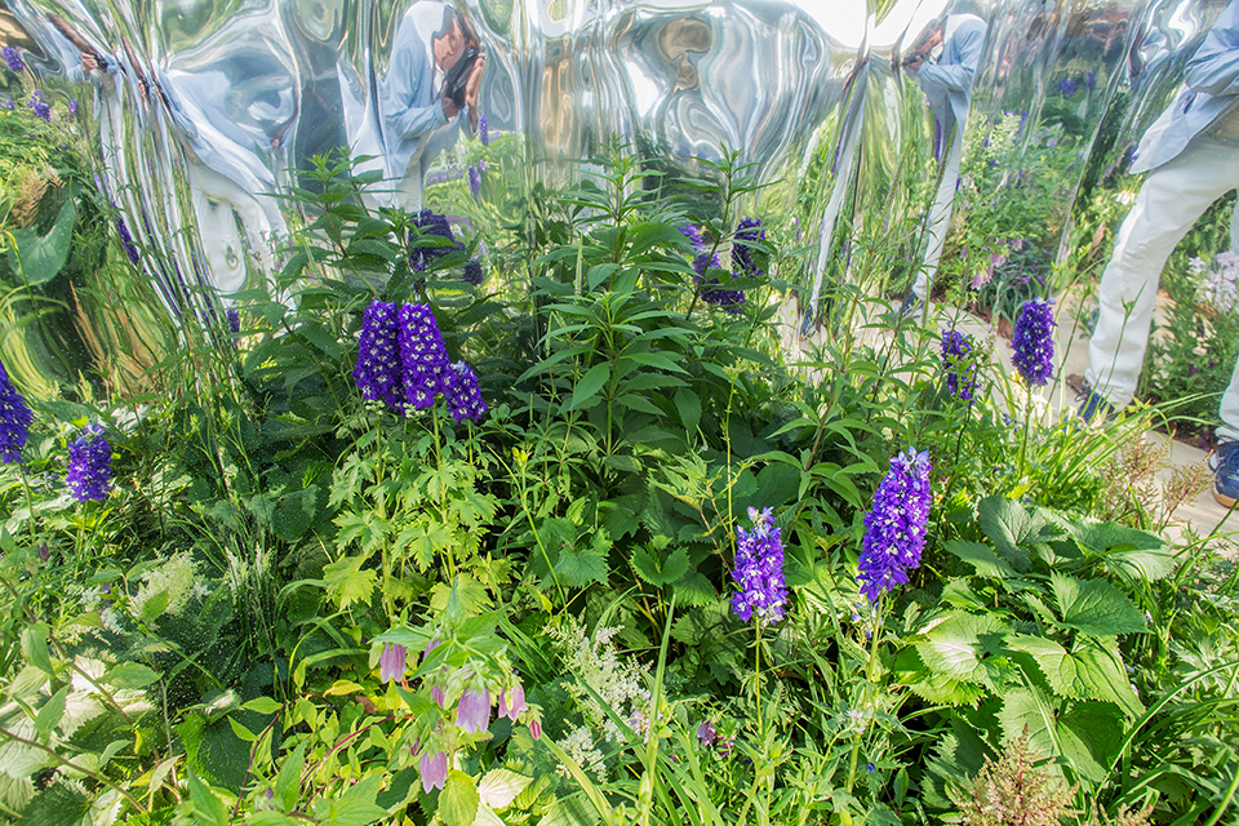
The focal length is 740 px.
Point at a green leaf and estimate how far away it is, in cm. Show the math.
Location: (1095, 607)
Edges: (1051, 584), (1142, 627)
Apparent size = sqrt((1142 - 1051)**2 + (627 - 584)**2) = 101 px
True size ~ 13.3 cm
Depth = focal length * true size / apparent size = 740 * 13.3 / 101 = 97.4 cm
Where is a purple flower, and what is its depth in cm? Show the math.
Location: (896, 525)
Edges: (873, 602), (915, 451)
Apparent size = sqrt((915 - 873)**2 + (602 - 451)**2) = 157 px
True size ~ 17.0 cm
Depth = focal length * true size / apparent size = 740 * 17.0 / 157 = 80.1 cm
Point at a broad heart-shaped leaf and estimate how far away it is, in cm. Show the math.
Location: (1083, 670)
Edges: (1012, 636), (1144, 709)
Apparent size = sqrt((1144 - 1012)**2 + (709 - 636)**2) = 151 px
True size ~ 18.4 cm
Depth = focal length * true size / apparent size = 740 * 18.4 / 151 = 90.2 cm
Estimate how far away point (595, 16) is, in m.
1.252
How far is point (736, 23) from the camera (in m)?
1.258
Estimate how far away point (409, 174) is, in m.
1.181
